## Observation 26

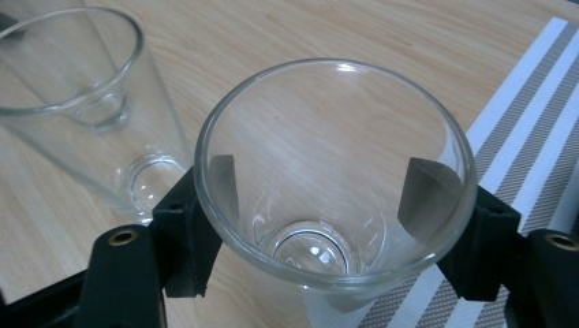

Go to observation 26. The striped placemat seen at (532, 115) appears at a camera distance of 239 mm.
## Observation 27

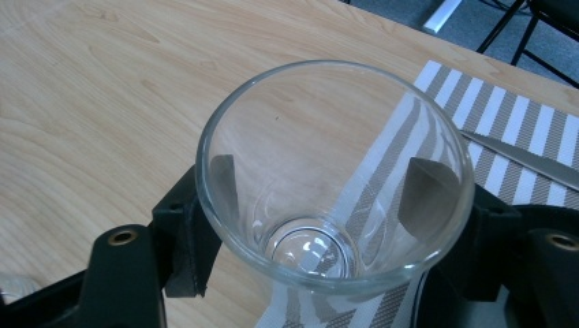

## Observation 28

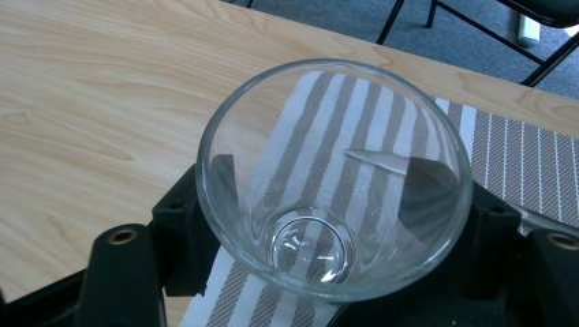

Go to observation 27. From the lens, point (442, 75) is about 313 mm away.
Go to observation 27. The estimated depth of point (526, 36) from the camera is 1098 mm.
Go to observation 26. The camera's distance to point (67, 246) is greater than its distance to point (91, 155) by 60 mm.
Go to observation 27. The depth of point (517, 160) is 254 mm.
